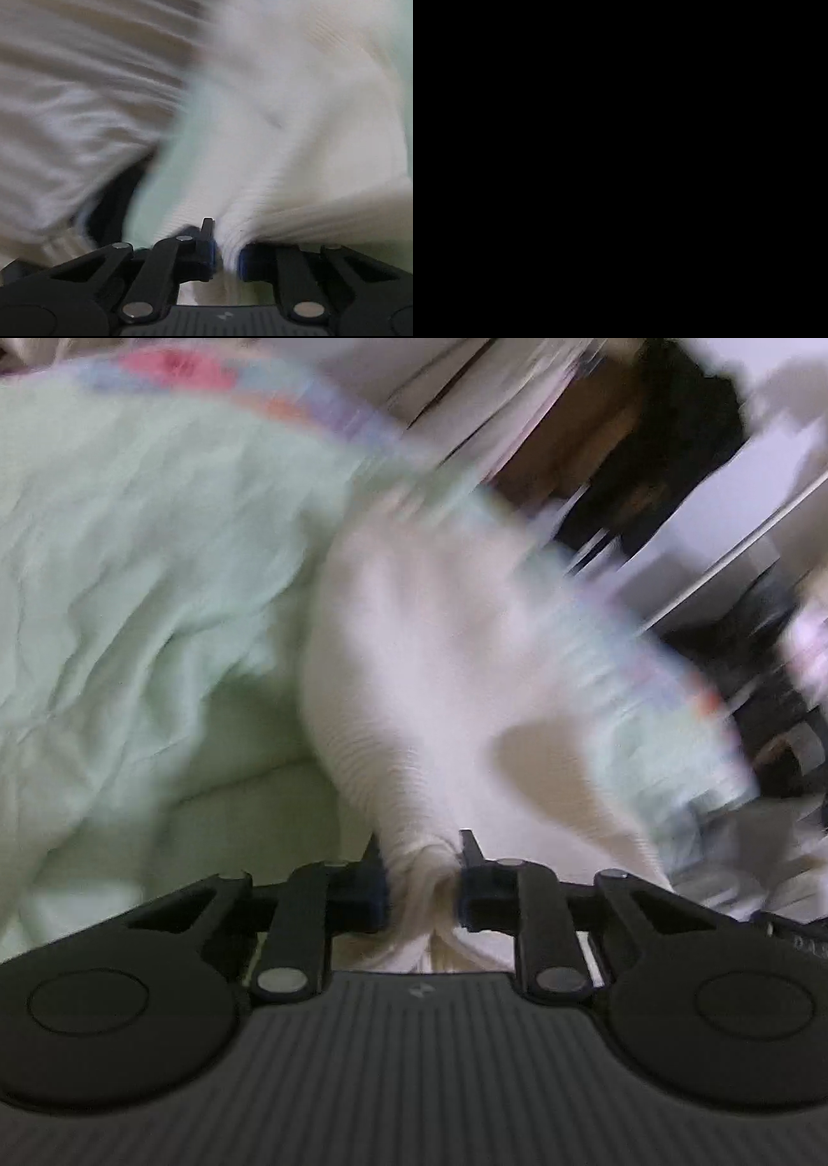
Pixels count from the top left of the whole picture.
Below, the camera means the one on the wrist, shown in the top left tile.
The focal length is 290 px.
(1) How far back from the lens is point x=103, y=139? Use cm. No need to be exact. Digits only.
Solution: 83
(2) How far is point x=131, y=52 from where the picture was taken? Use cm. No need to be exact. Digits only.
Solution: 106
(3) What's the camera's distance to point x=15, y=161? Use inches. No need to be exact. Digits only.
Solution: 31
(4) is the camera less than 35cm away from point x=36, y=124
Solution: No
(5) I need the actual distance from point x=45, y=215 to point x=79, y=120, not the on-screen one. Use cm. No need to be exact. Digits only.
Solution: 31
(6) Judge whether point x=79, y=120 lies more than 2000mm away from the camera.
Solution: No
